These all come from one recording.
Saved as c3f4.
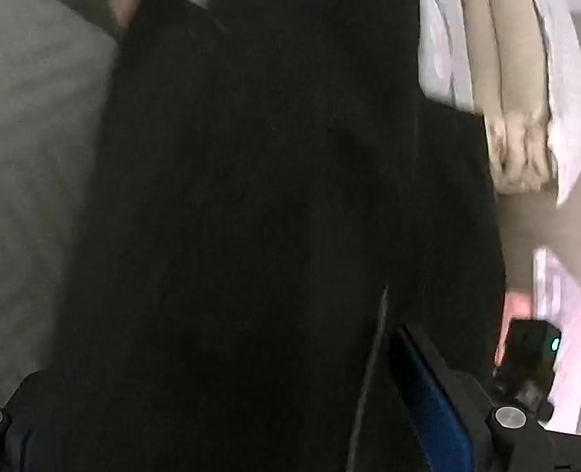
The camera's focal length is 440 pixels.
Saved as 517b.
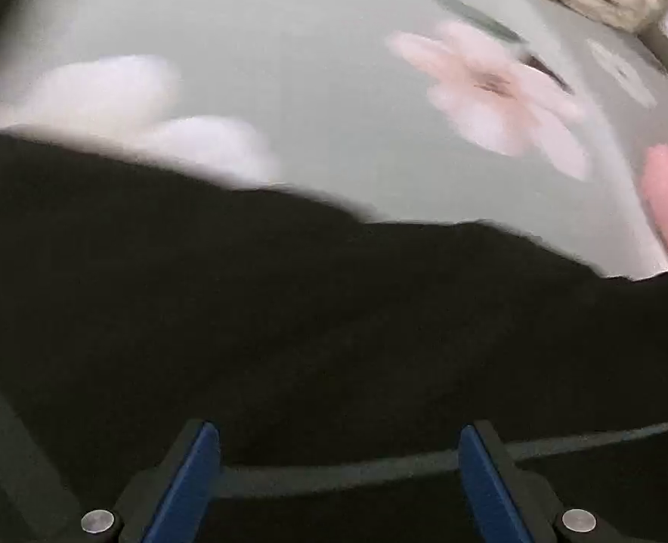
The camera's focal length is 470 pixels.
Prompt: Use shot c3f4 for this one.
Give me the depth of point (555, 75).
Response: 890 millimeters.

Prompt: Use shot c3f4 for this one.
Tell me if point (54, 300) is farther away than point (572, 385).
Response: Nope.

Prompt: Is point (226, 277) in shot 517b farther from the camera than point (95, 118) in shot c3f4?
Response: Yep.

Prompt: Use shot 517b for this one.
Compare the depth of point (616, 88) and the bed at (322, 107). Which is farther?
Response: Point (616, 88).

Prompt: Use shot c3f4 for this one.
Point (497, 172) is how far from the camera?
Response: 1199 millimeters.

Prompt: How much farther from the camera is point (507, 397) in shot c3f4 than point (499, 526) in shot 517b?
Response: 368 millimeters.

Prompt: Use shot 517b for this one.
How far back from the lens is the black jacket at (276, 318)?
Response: 199 millimeters.

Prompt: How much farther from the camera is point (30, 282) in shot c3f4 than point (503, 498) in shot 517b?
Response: 25 millimeters.

